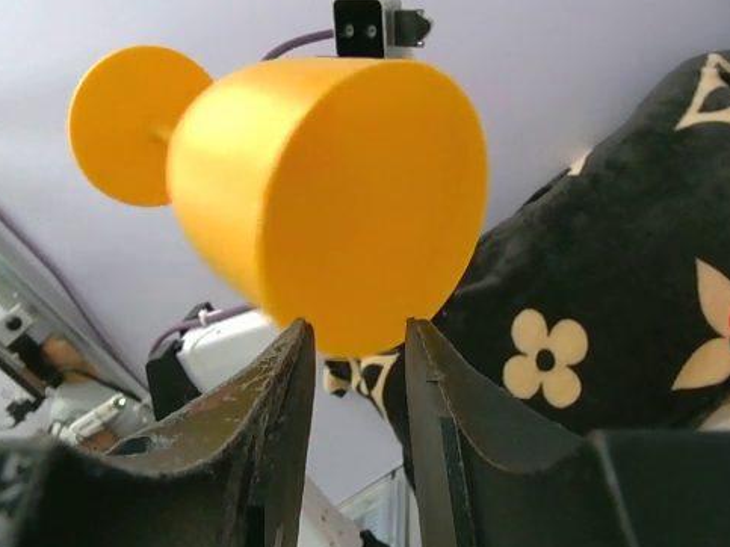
Q: How far does the camera sit from the spot at 177,168? Give it in centimetres. Answer in JSON.
A: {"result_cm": 17.2}
Q: depth of the spot at 201,286
Give it in centimetres. Answer in JSON.
A: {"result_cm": 90.1}
Q: Give an estimate of the distance between the spot at 8,331 and the spot at 508,26. Give it in centimetres. Answer in JSON.
A: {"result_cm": 83.6}
Q: Depth-wise, how much farther is the spot at 8,331 than the spot at 349,339? Give it in centimetres. Answer in JSON.
A: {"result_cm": 73.6}
Q: Estimate the distance that separates the spot at 481,451 and the spot at 201,286. Give it in centimetres. Answer in JSON.
A: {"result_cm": 87.2}
Q: How far off is the spot at 644,76 from the spot at 177,168? Give it in centimetres. Answer in JSON.
A: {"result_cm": 72.7}
Q: Does the spot at 508,26 or the spot at 481,451 sit farther from the camera? Answer in JSON.
A: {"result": "spot at 508,26"}
